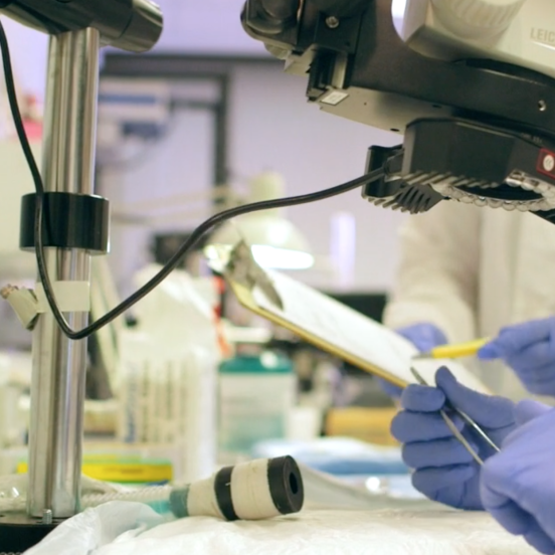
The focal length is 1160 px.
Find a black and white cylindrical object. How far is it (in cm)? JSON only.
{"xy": [243, 492], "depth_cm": 88.7}
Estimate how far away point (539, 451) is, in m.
0.76
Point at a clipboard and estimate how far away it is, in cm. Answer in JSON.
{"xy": [329, 323], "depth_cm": 113.1}
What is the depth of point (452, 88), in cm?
76.7
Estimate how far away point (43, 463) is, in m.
0.83
